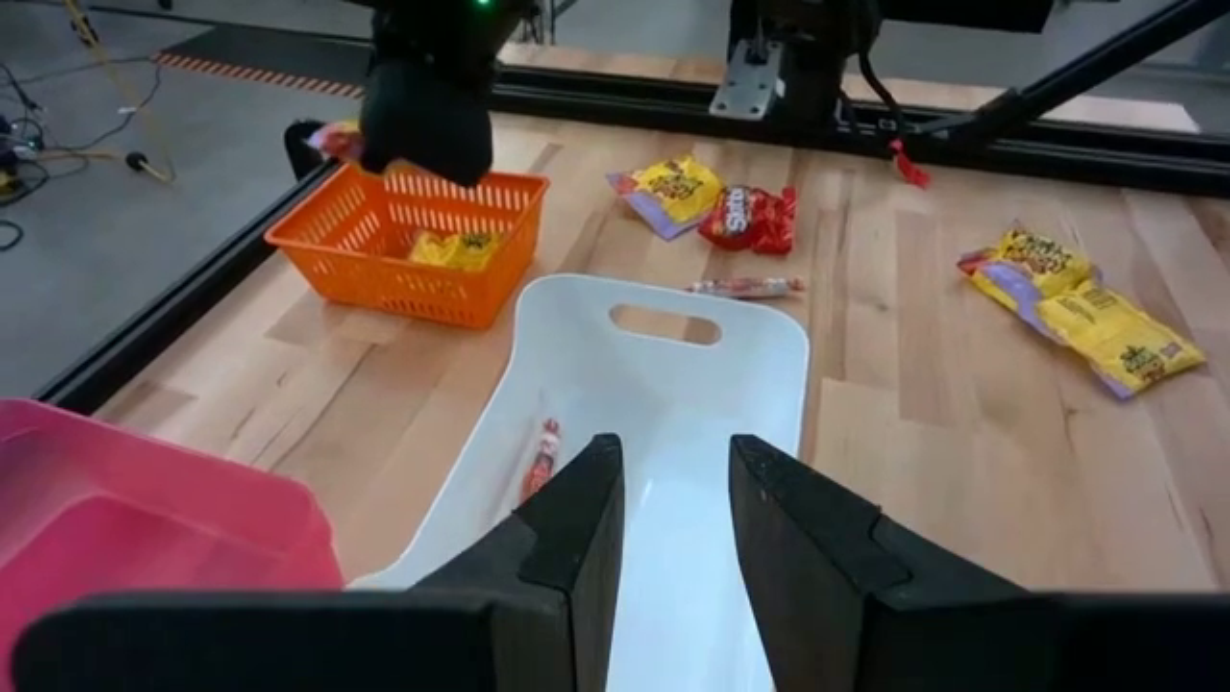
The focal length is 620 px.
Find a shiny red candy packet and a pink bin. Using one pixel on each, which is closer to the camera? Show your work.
Shiny red candy packet: at (750, 223), depth ~ 45.1 cm
Pink bin: at (135, 512), depth ~ 31.2 cm
Comparison: 31.2 < 45.1
Closer to the camera: pink bin
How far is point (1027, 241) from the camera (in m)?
0.432
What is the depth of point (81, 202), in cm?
214.5
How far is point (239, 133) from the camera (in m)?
2.475
